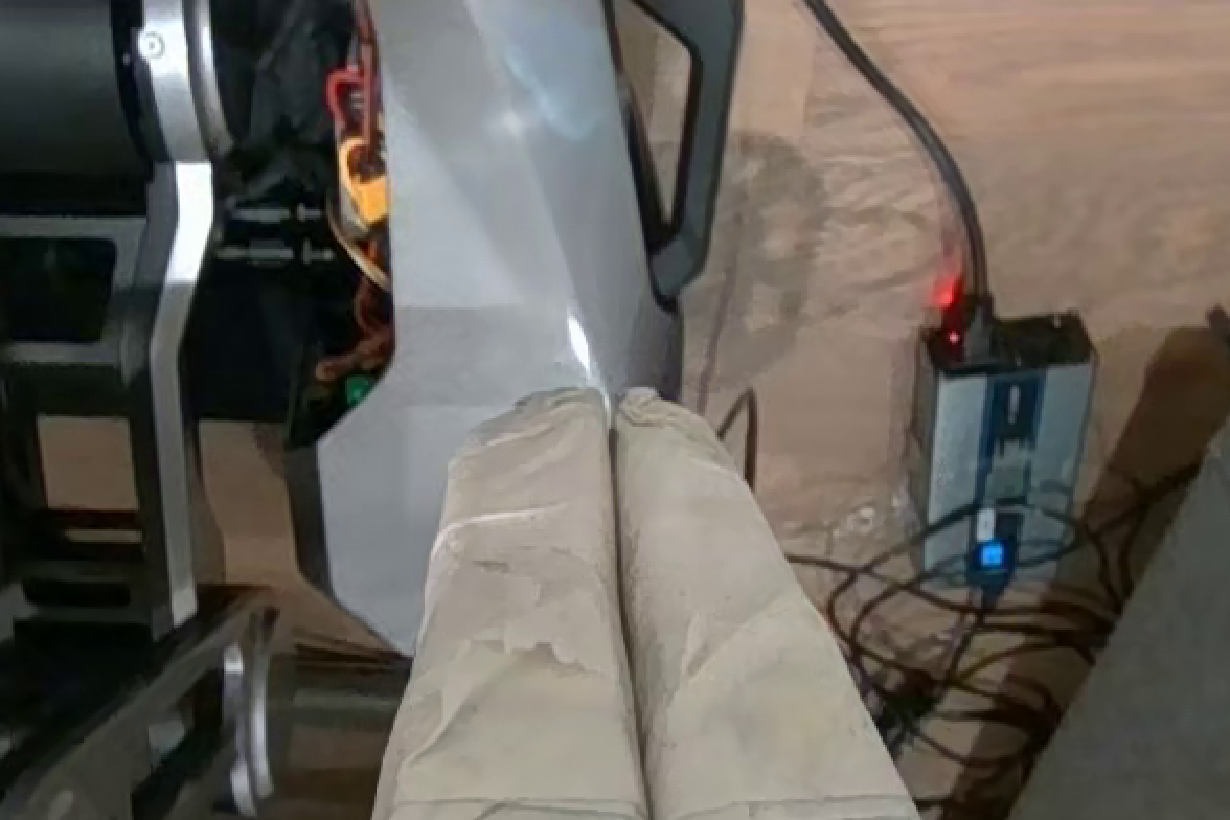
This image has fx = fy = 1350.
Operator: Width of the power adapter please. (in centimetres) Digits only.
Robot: 10.8
